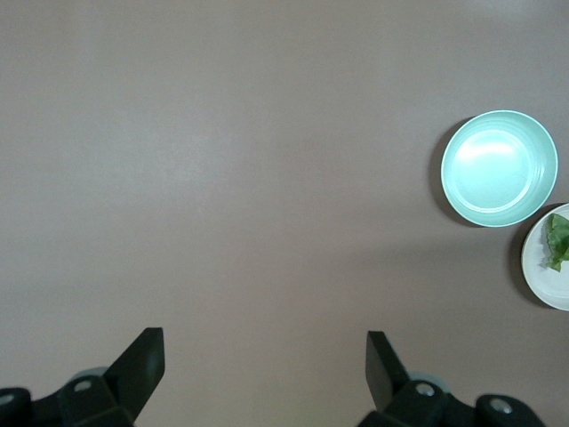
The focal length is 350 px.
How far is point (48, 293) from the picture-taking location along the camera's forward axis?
649mm

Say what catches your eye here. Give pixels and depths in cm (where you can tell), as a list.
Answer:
- beige-pink plate [539, 276]: 61.3 cm
- lettuce [558, 242]
- mint-green plate [500, 168]: 60.1 cm

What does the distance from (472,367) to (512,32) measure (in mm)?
607

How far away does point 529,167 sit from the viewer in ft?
1.96

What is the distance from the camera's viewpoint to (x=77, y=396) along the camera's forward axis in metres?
0.10

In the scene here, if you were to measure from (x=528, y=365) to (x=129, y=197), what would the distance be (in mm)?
812

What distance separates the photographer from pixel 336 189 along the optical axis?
0.62 meters

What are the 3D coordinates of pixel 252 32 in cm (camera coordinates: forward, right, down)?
(58.8, -5.9, -31.7)

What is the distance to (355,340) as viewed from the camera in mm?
650

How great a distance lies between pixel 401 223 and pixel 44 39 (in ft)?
2.31

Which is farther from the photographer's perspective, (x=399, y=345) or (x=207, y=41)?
(x=399, y=345)

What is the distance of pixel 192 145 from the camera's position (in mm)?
613

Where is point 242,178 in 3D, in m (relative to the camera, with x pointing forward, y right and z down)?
(0.618, -0.081, -0.070)

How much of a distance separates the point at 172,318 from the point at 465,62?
701 mm

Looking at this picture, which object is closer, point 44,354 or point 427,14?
point 427,14

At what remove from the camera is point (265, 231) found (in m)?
0.63

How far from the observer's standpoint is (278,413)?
2.200 feet
